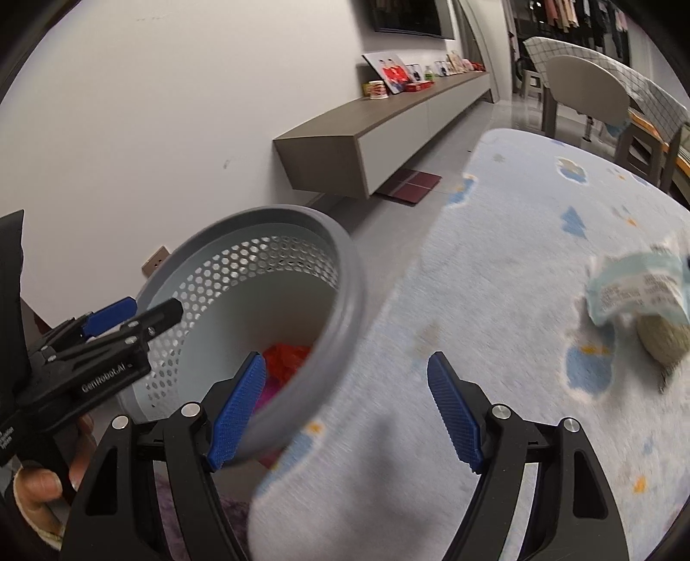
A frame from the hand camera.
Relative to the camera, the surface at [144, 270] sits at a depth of 0.547 metres.
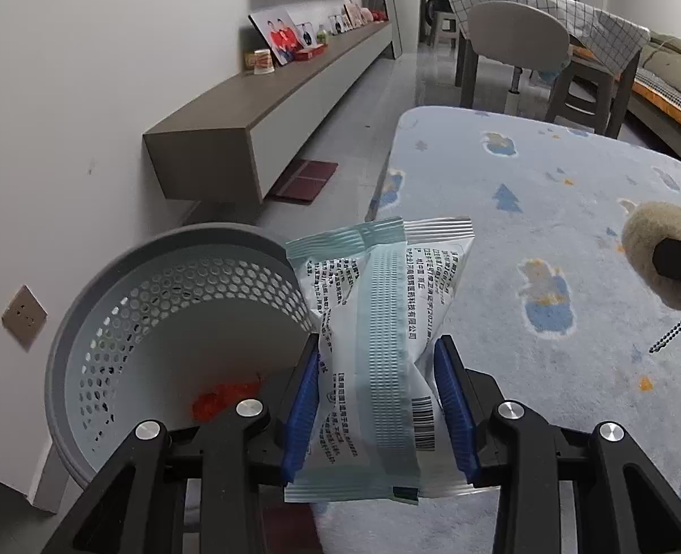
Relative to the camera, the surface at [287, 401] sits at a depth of 0.085 metres.
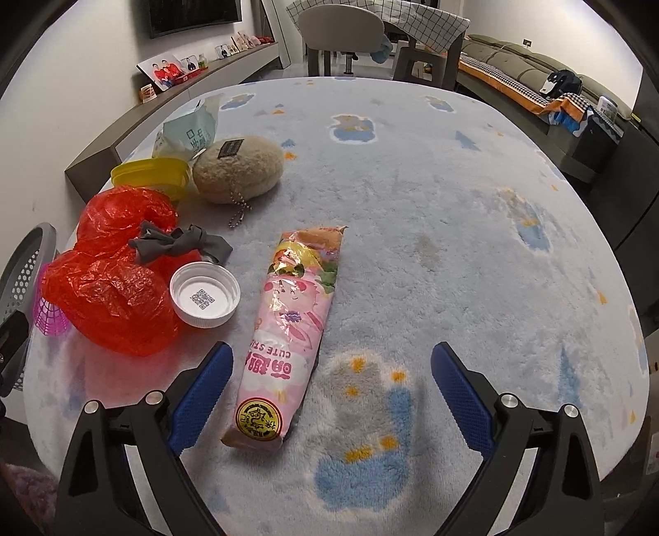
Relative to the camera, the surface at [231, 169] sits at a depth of 0.156 metres.
